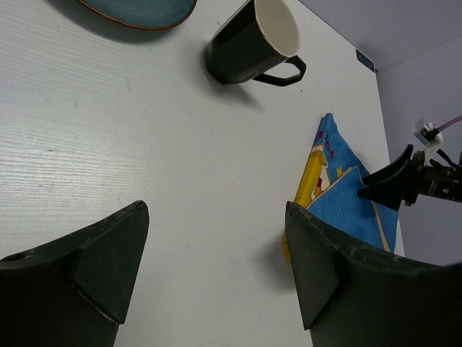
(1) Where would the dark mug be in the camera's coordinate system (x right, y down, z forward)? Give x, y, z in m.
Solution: (0.037, -0.151, 0.311)
